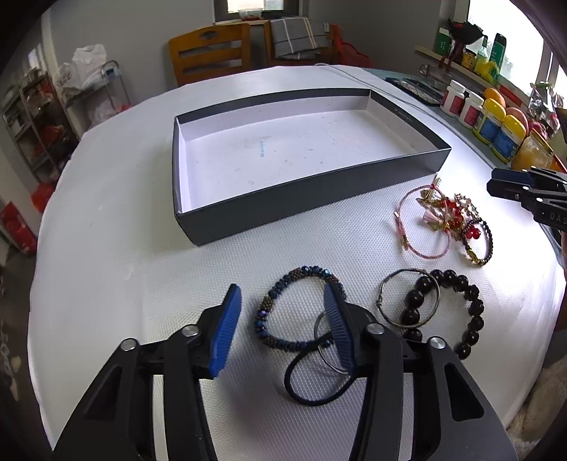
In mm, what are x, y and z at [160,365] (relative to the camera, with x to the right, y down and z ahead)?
(-46, 49, 61)

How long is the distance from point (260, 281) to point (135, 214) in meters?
0.149

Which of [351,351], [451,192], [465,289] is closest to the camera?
[351,351]

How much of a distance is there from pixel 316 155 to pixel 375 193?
0.242 ft

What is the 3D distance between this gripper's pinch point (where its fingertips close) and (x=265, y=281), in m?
0.023

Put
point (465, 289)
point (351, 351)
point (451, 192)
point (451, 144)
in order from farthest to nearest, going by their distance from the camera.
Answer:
point (451, 144) > point (451, 192) > point (465, 289) > point (351, 351)

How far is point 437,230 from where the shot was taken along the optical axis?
0.570 feet

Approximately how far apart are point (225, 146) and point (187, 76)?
1014 mm

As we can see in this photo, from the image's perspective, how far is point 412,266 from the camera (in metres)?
0.154

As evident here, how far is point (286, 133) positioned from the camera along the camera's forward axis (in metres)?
0.247

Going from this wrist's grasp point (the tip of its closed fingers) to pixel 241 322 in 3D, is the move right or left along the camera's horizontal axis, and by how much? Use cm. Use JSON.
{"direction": "left", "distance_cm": 2.7}

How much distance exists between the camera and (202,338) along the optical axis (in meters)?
0.074

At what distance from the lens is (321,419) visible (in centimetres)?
9.7

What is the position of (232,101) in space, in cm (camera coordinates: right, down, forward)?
(-6.3, -16.4, 22.9)

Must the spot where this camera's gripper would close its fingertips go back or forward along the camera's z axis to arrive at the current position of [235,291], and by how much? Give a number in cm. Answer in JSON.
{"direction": "back", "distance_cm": 2.1}

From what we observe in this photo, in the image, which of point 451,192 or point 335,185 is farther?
point 451,192

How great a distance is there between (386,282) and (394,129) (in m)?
0.242

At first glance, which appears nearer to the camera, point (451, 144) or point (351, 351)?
point (351, 351)

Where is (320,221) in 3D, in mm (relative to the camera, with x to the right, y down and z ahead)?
(30, -11, 178)

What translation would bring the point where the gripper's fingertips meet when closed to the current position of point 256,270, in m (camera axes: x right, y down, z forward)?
(-0.019, -0.009, 0.024)

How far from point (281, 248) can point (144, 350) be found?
11.8 centimetres

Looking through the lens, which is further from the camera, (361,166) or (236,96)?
(236,96)

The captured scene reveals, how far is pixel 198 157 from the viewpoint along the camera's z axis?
0.223 metres

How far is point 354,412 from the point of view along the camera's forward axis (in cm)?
9.8

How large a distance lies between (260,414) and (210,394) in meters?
0.034

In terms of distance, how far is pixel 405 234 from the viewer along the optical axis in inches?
6.49

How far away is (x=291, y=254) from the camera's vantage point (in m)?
0.162
